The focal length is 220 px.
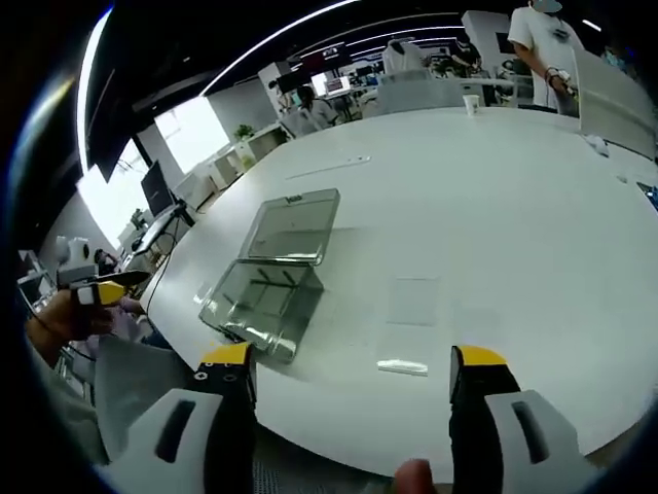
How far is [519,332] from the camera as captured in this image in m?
0.150

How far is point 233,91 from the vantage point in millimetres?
4083

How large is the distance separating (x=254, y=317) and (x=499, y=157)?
57.3 cm

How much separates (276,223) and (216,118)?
18.682 ft

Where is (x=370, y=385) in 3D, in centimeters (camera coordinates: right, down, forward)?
(2.4, 12.7, 17.5)

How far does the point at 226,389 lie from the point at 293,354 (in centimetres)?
17.1

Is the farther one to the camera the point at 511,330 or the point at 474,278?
the point at 474,278

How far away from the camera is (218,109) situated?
12.758 ft

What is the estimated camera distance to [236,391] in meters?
0.063

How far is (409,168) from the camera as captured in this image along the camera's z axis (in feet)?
1.449

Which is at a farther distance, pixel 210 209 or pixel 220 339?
pixel 210 209

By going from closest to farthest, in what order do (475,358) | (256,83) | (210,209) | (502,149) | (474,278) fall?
(475,358)
(474,278)
(502,149)
(210,209)
(256,83)

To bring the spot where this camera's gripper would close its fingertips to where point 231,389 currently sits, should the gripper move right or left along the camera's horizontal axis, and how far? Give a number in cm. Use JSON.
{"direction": "left", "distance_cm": 5.6}

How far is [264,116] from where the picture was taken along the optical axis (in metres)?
5.070

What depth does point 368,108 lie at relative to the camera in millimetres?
2286

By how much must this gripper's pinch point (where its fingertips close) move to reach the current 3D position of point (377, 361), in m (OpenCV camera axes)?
(0.020, 0.053, 0.063)

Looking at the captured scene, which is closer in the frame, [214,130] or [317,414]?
[317,414]

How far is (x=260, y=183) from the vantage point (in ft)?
2.463

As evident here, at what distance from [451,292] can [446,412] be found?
0.126 meters

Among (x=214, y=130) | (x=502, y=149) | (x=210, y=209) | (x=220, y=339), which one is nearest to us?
(x=220, y=339)

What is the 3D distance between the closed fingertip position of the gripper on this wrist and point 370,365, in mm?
86

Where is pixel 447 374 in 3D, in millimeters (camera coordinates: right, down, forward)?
(92, 111, 157)

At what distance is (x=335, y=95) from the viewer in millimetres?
2363

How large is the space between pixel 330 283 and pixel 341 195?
0.231 m

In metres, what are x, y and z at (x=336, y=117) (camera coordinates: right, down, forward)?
(-0.093, -1.412, 2.006)

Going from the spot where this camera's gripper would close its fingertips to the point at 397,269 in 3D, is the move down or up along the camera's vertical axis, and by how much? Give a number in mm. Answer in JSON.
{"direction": "up", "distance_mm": 32}

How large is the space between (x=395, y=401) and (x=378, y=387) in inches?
0.86
